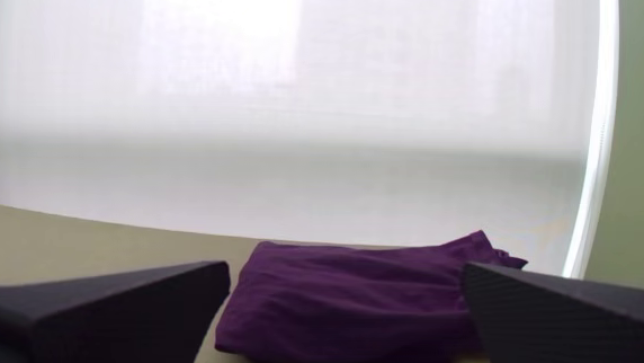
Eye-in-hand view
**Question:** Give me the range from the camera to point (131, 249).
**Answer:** I'd estimate 48.8 cm.

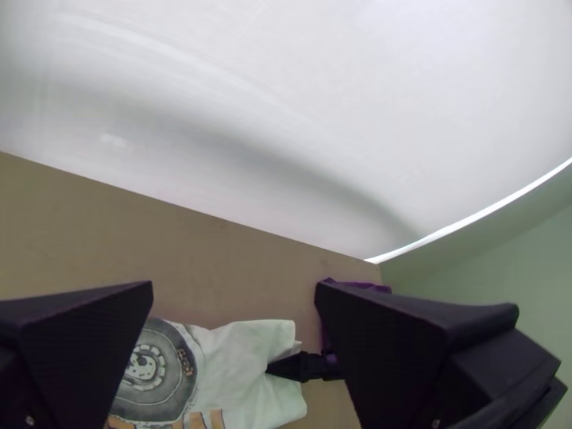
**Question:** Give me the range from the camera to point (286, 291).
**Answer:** I'd estimate 55.6 cm.

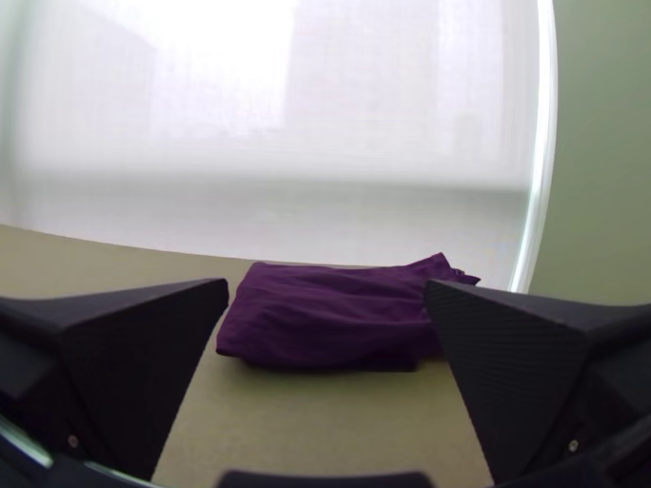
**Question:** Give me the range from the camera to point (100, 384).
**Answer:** I'd estimate 4.9 cm.

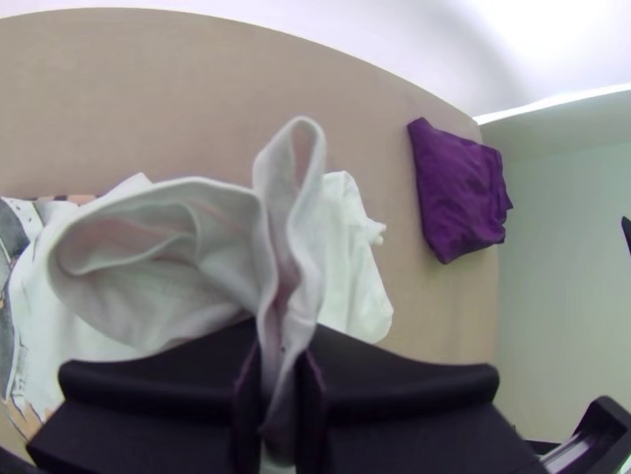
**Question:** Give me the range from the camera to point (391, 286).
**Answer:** I'd estimate 38.6 cm.

